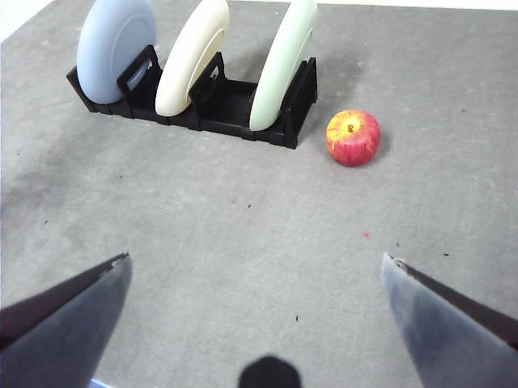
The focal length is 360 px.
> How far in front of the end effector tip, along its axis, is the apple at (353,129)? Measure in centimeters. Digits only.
35.5
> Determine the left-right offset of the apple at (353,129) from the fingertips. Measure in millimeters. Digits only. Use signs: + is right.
115
